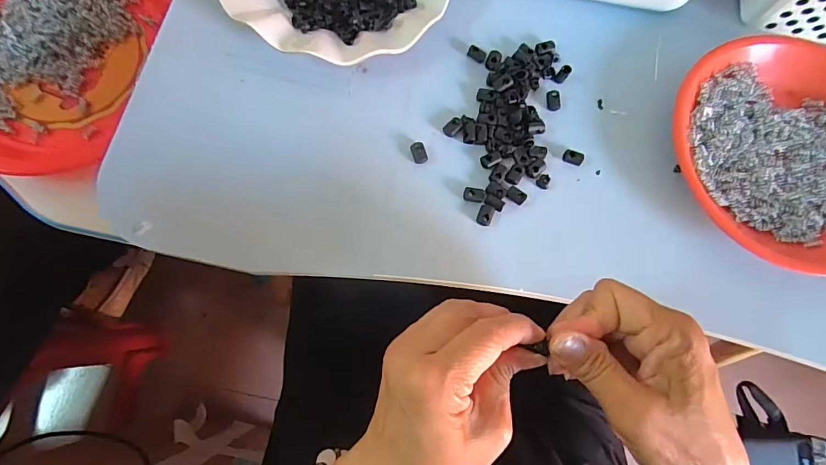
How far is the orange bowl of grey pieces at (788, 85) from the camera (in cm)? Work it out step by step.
Edges: (776, 35), (776, 266)
Physical span ≈ 18.5 cm
Span in the image = 266 - 35 = 231 px
Focal length ≈ 430 px
Distance = focal length × physical span / span in the image = 430 × 18.5 / 231 = 34.4 cm
